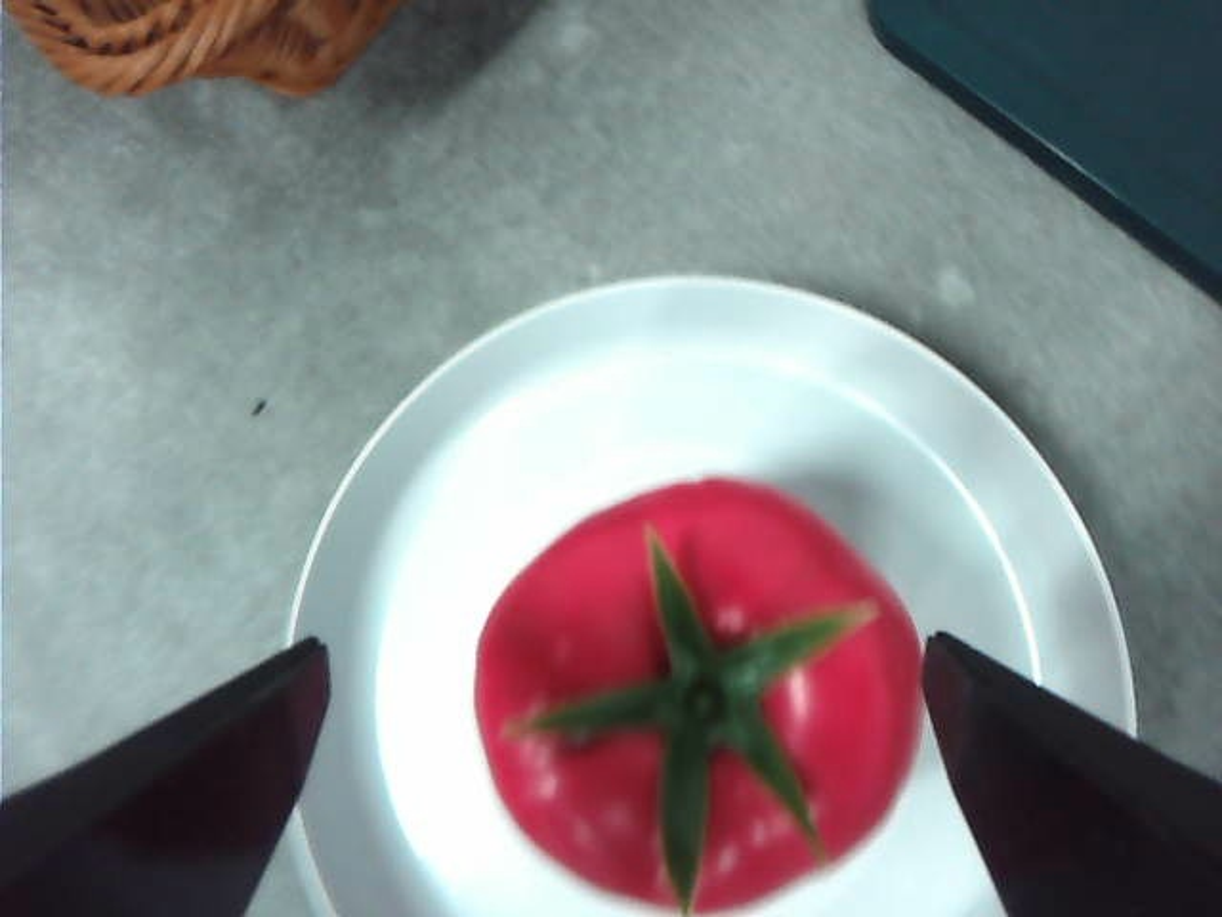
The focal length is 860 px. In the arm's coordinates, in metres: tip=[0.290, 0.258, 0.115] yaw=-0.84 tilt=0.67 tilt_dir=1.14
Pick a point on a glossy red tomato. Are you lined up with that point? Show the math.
Glossy red tomato: at (695, 688)
Spot straight below the gripper: (664, 662)
Gap right in the picture ≈ 0.005 m
Gap up in the picture ≈ -0.005 m
Picture right, in the arm's axes = (cos(yaw), sin(yaw)) = (cos(-0.84), sin(-0.84)) = (0.667, -0.745)
Picture up, in the arm's axes = (-sin(yaw), cos(yaw)) = (0.745, 0.667)
Move = gap right * picture right + gap up * picture up = 0.005 * (0.667, -0.745) + (-0.005) * (0.745, 0.667) = (0.000, -0.007) m
Goal = tip + move = (0.290, 0.258) + (0.000, -0.007) = (0.290, 0.251) m
Distance to move = sqrt(0.000^2 + (-0.007)^2) = 0.007 m
Lined up (within 0.02 m)? 0.007 < 0.02, so yes
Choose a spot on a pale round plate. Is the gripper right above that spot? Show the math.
Pale round plate: at (573, 419)
Spot straight below the gripper: (664, 662)
Gap right in the picture ≈ -0.038 m
Gap up in the picture ≈ 0.058 m
Picture right, in the arm's axes = (cos(yaw), sin(yaw)) = (cos(-0.84), sin(-0.84)) = (0.667, -0.745)
Picture up, in the arm's axes = (-sin(yaw), cos(yaw)) = (0.745, 0.667)
Move = gap right * picture right + gap up * picture up = -0.038 * (0.667, -0.745) + 0.058 * (0.745, 0.667) = (0.018, 0.067) m
Goal = tip + move = (0.290, 0.258) + (0.018, 0.067) = (0.308, 0.325) m
Distance to move = sqrt(0.018^2 + 0.067^2) = 0.069 m
Lined up (within 0.02 m)? 0.069 >= 0.02, so no
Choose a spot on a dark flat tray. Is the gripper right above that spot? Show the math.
Dark flat tray: at (1070, 94)
Spot straight below the gripper: (664, 662)
Gap right in the picture ≈ 0.082 m
Gap up in the picture ≈ 0.129 m
Picture right, in the arm's axes = (cos(yaw), sin(yaw)) = (cos(-0.84), sin(-0.84)) = (0.667, -0.745)
Picture up, in the arm's axes = (-sin(yaw), cos(yaw)) = (0.745, 0.667)
Move = gap right * picture right + gap up * picture up = 0.082 * (0.667, -0.745) + 0.129 * (0.745, 0.667) = (0.151, 0.025) m
Goal = tip + move = (0.290, 0.258) + (0.151, 0.025) = (0.441, 0.283) m
Distance to move = sqrt(0.151^2 + 0.025^2) = 0.153 m
Lined up (within 0.02 m)? 0.153 >= 0.02, so no
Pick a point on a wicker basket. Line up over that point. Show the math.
Wicker basket: at (191, 39)
Spot straight below the gripper: (664, 662)
Gap right in the picture ≈ -0.110 m
Gap up in the picture ≈ 0.136 m
Picture right, in the arm's axes = (cos(yaw), sin(yaw)) = (cos(-0.84), sin(-0.84)) = (0.667, -0.745)
Picture up, in the arm's axes = (-sin(yaw), cos(yaw)) = (0.745, 0.667)
Move = gap right * picture right + gap up * picture up = -0.110 * (0.667, -0.745) + 0.136 * (0.745, 0.667) = (0.028, 0.173) m
Goal = tip + move = (0.290, 0.258) + (0.028, 0.173) = (0.318, 0.431) m
Distance to move = sqrt(0.028^2 + 0.173^2) = 0.175 m
Already lined up (within 0.02 m)? 0.175 >= 0.02, so no
